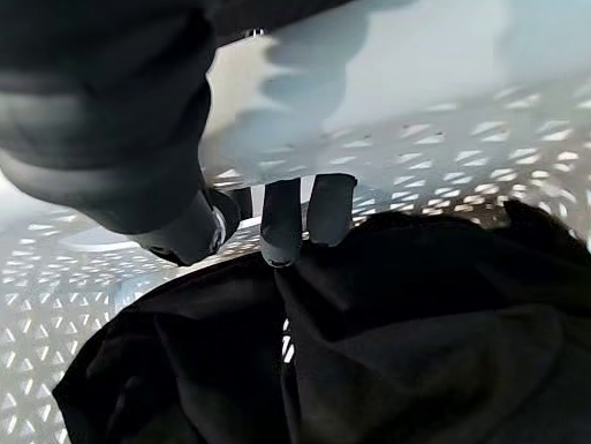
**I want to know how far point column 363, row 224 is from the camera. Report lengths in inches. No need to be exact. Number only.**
7

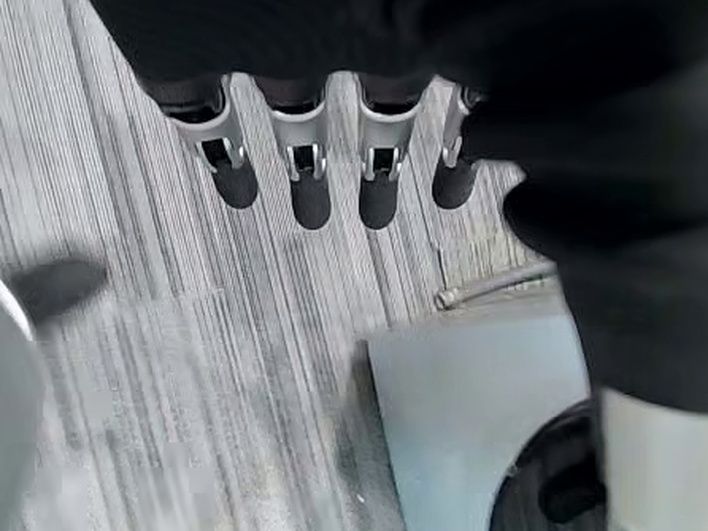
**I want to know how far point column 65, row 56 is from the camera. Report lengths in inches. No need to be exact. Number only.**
22

